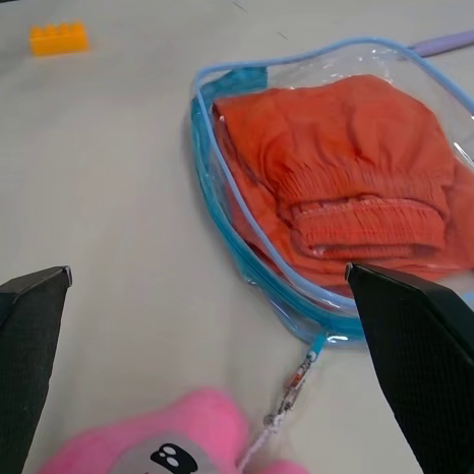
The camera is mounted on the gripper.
Seen from the camera, which is farther off, the pink plush at (186, 445) or the small yellow-orange toy brick at (67, 38)? small yellow-orange toy brick
How wide is the small yellow-orange toy brick at (67, 38) from the gripper's point of view in centimeters? Number only. 2.6
The length of the small yellow-orange toy brick at (67, 38) is what in centimeters? Number only. 5.8
